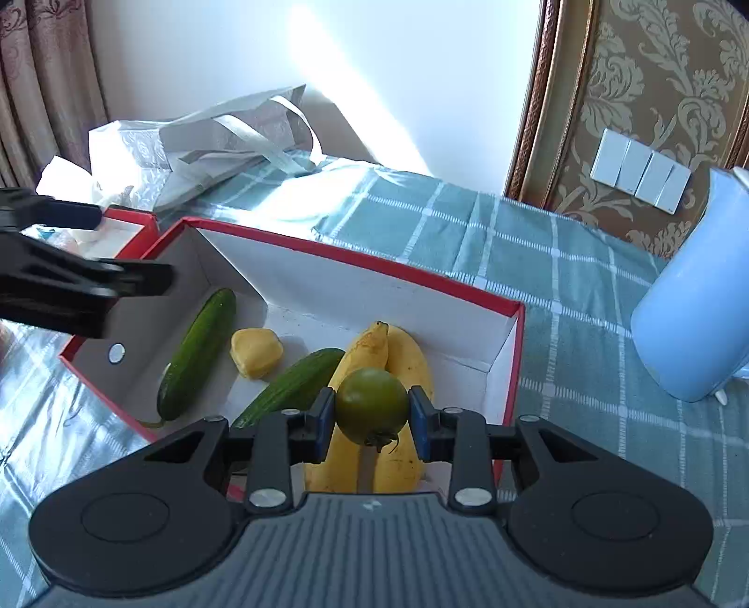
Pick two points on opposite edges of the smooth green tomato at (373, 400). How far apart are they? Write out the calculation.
Real span ≈ 3.2 cm
Opposite edges: (353, 442), (388, 372)
Span in pixels = √((388 − 353)² + (442 − 372)²) = 78 px
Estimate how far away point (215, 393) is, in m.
0.272
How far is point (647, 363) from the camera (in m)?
0.291
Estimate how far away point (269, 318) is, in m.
0.329
